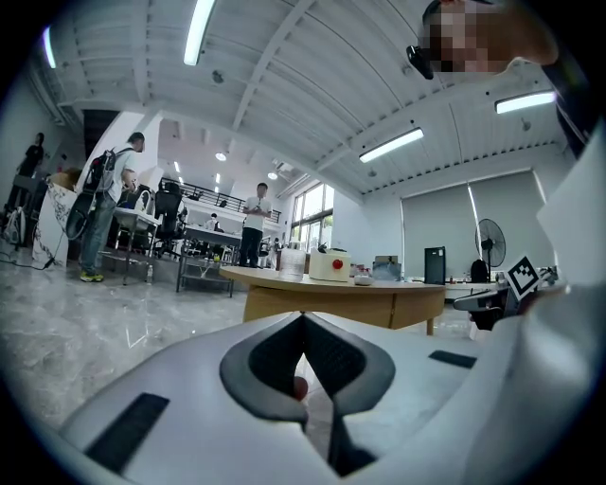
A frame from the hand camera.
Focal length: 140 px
**Question:** Estimate how far from the lens the surface at (362, 242) is.
[A] 13 ft
[B] 6 ft
[C] 9 ft
[D] 20 ft
**Answer:** [A] 13 ft

**Question:** Give me the range from the camera to the surface at (262, 188).
[A] 1 ft
[B] 2 ft
[C] 8 ft
[D] 4 ft
**Answer:** [C] 8 ft

**Question:** If I drew a straight line from the surface at (419, 267) to the surface at (333, 125), how long would it be?
[A] 12 ft
[B] 21 ft
[C] 7 ft
**Answer:** [A] 12 ft

**Question:** Please identify which of the surface at (310, 233) and the surface at (419, 267) is nearest the camera.
[A] the surface at (310, 233)
[B] the surface at (419, 267)
**Answer:** [B] the surface at (419, 267)

**Question:** Depth of the surface at (342, 133) from the viewer?
[A] 7 ft
[B] 4 ft
[C] 12 ft
[D] 3 ft
**Answer:** [A] 7 ft

**Question:** Camera distance of the surface at (258, 124)?
[A] 15 ft
[B] 7 ft
[C] 32 ft
**Answer:** [B] 7 ft

**Question:** Report the depth value at the surface at (333, 125).
[A] 4 ft
[B] 7 ft
**Answer:** [B] 7 ft

